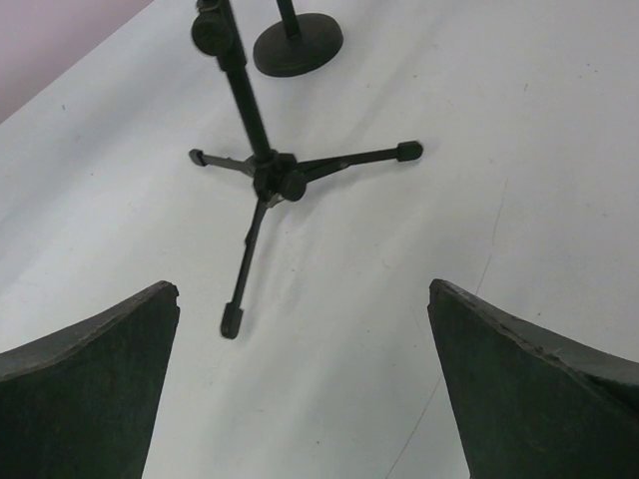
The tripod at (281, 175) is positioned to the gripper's left.
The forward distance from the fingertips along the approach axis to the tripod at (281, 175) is 153 mm.
